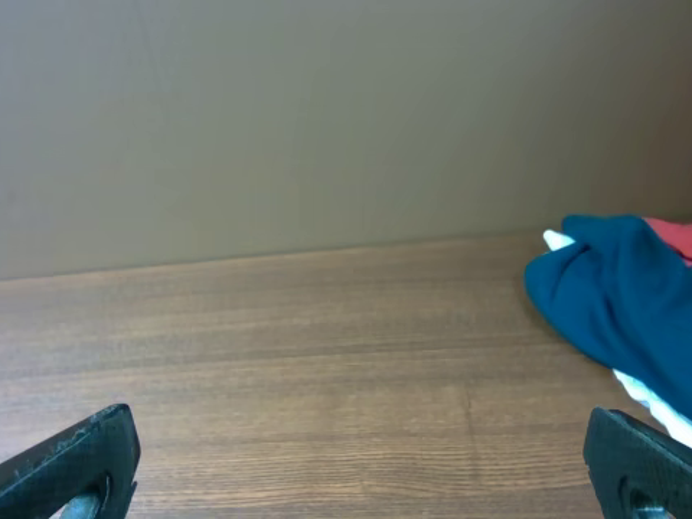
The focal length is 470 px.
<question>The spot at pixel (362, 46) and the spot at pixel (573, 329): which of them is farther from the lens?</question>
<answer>spot at pixel (362, 46)</answer>
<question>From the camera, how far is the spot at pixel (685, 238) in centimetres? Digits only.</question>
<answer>49.7</answer>
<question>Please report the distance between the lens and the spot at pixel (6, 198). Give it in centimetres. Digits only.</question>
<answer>61.8</answer>
